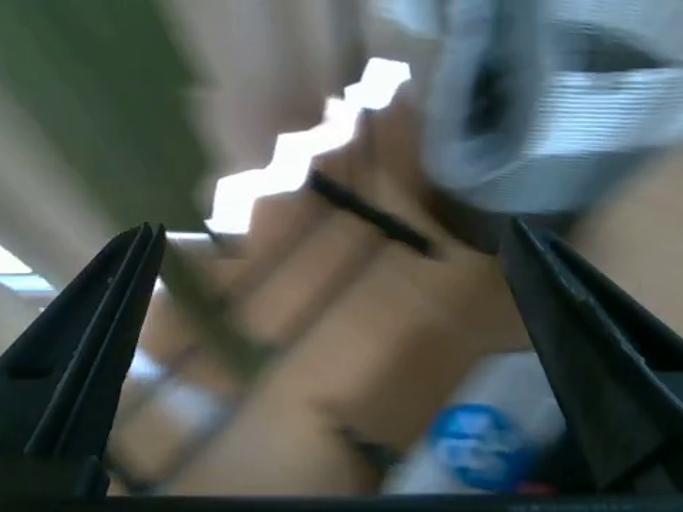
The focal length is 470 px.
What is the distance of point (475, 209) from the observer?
0.914 m

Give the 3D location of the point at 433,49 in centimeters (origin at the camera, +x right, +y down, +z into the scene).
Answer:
(13.8, -31.5, 71.0)

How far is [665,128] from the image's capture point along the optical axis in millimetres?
657

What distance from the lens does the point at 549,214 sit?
0.833 m

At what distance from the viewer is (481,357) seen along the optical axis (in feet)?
3.019

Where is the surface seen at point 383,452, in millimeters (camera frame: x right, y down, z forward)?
(72, 344, 811)

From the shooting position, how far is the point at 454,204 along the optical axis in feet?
3.152

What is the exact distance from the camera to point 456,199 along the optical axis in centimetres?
94.5

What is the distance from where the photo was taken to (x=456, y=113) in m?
0.756

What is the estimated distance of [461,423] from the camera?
58.4cm

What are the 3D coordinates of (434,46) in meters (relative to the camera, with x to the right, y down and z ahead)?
(0.138, -0.316, 0.702)

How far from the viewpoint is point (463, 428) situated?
0.577 metres
